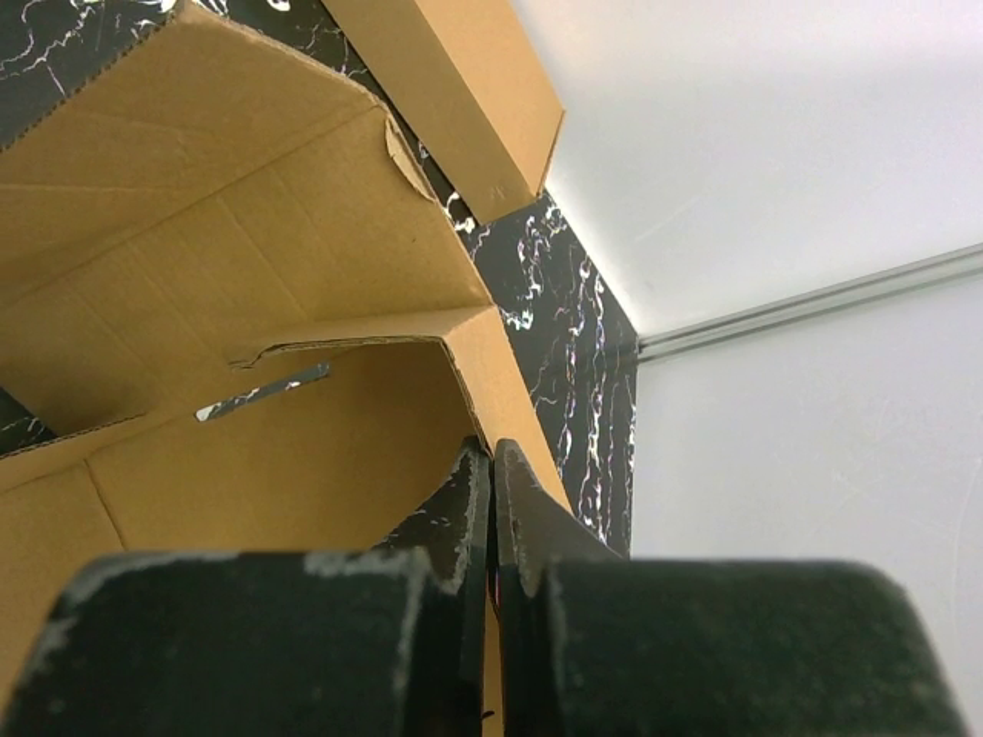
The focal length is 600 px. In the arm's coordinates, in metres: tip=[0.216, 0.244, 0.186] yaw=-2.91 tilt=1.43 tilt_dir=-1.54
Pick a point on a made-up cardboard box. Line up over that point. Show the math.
Made-up cardboard box: pixel (223, 223)
Spot straight below the gripper: (217, 523)
Error right in the picture ≈ -0.054 m
Error up in the picture ≈ 0.063 m
Picture right, in the arm's axes = (cos(yaw), sin(yaw)) = (cos(-2.91), sin(-2.91)) = (-0.973, -0.230)
Picture up, in the arm's axes = (-sin(yaw), cos(yaw)) = (0.230, -0.973)
Move = error right × picture right + error up × picture up = -0.054 × (-0.973, -0.230) + 0.063 × (0.230, -0.973) = (0.067, -0.049) m
Target = tip + move = (0.216, 0.244) + (0.067, -0.049) = (0.283, 0.195) m
Distance to move = √(0.067² + (-0.049)²) = 0.083 m
Lined up before moving (within 0.02 m)? 0.083 ≥ 0.02, so no
